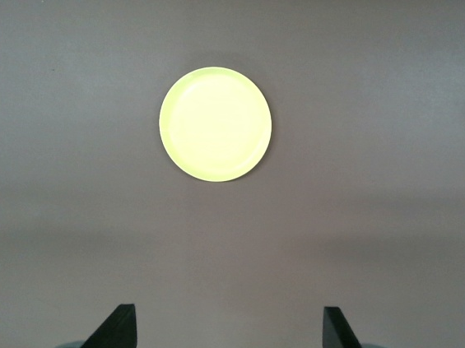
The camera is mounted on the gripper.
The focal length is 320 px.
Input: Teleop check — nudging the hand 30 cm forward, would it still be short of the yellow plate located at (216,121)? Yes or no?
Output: yes
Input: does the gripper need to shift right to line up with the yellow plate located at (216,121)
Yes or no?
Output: no
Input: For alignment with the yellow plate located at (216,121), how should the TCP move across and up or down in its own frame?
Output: 4.9 cm to the left, then 14.6 cm up
